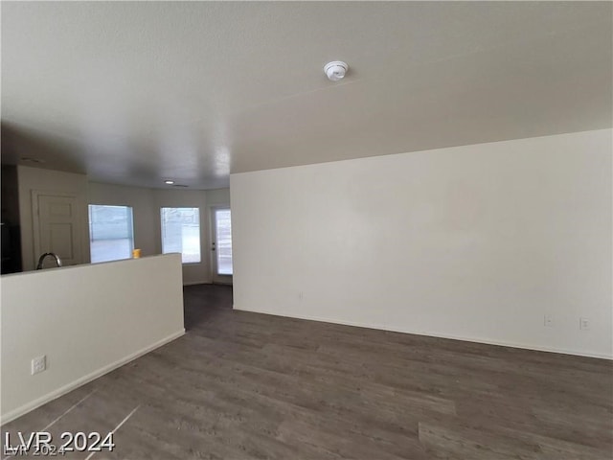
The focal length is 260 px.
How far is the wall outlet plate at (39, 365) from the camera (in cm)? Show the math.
Opposite edges: (45, 355), (32, 375)
Physical size ≈ 19.7 cm
Size in the image = √((45 − 32)² + (375 − 355)²) = 24 px
Distance = focal length × physical size ÷ size in the image = 260 × 19.7 ÷ 24 = 213.4 cm
